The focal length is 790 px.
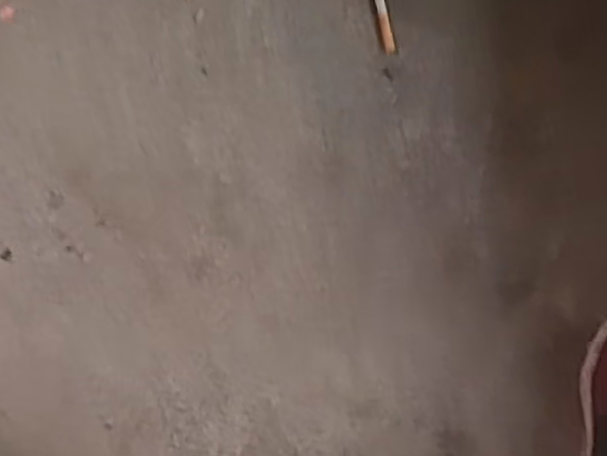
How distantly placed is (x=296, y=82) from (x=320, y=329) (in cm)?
22.6

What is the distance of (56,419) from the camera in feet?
2.346

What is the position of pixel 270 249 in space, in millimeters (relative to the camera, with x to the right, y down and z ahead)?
(-31, 19, 723)

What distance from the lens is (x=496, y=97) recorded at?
2.404 ft

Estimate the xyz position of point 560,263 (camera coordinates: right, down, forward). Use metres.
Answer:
(0.226, 0.031, 0.765)

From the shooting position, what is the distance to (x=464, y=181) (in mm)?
738

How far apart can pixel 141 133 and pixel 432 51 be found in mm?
267

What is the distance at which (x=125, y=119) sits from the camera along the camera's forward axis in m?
0.690

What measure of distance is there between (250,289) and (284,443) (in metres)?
0.147

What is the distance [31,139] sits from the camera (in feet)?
2.205

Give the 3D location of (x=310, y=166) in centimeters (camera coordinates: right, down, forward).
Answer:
(0.5, -5.6, 71.7)

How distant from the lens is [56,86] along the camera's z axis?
2.201 feet

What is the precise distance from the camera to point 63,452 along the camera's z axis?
28.39 inches

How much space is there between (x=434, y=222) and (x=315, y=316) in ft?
0.446

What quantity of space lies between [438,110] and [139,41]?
27.3 cm

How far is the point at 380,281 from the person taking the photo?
0.740 metres

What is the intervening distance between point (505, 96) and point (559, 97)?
4.8cm

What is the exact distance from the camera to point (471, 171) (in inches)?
29.01
